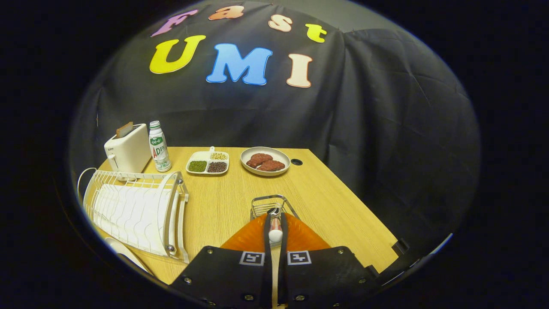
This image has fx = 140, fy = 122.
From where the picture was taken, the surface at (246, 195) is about 37 cm away.
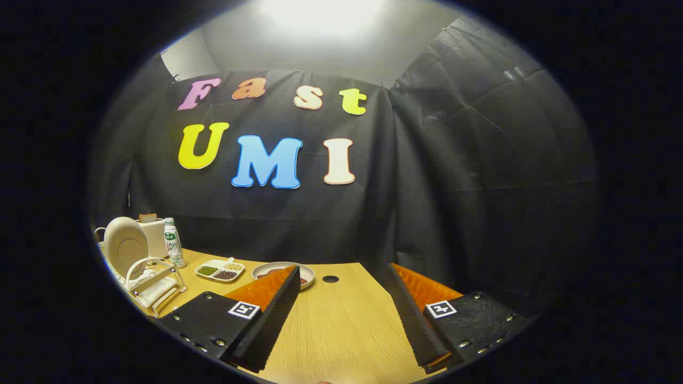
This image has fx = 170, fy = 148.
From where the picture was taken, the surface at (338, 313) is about 29 cm away.
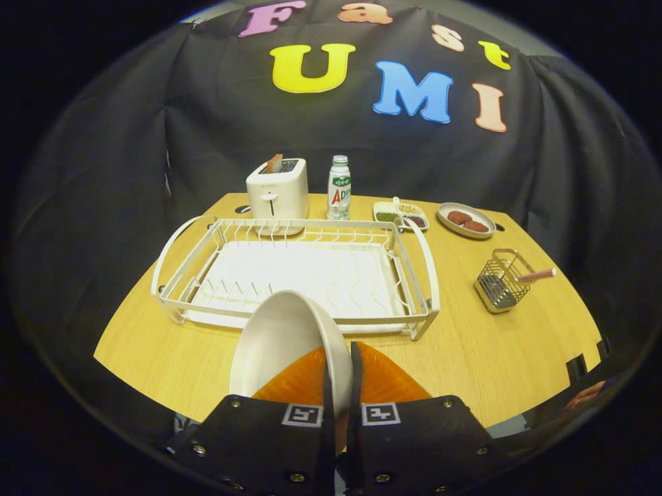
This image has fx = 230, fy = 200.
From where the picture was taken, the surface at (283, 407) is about 6 cm away.
